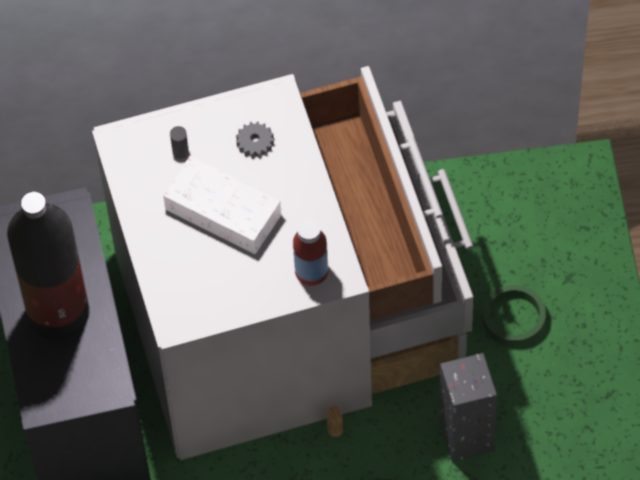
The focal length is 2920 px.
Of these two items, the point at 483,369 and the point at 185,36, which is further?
the point at 185,36

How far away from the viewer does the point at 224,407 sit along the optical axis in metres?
4.19

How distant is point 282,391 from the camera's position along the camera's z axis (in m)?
4.20

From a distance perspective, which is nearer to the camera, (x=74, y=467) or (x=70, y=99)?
(x=74, y=467)

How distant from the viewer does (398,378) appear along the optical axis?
4314 millimetres

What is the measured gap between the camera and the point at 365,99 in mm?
4200

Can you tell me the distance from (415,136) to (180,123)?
2.880 ft

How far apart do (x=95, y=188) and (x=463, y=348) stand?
36.86 inches

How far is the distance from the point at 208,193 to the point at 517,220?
2.058 feet

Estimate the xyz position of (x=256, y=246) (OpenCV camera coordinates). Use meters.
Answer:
(-0.088, 0.009, 4.036)

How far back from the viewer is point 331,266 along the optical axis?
4035 mm

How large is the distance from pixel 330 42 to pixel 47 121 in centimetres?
48.7

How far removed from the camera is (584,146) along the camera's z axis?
453.8 centimetres

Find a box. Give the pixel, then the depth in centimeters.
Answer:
(222, 205), 404.0 centimeters

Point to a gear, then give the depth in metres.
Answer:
(251, 134), 4.125 metres

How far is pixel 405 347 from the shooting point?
13.884 ft

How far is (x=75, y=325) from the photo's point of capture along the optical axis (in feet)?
13.29

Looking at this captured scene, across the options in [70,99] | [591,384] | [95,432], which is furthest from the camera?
[70,99]

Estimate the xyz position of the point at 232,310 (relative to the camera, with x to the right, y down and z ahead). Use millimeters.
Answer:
(-120, 97, 4006)
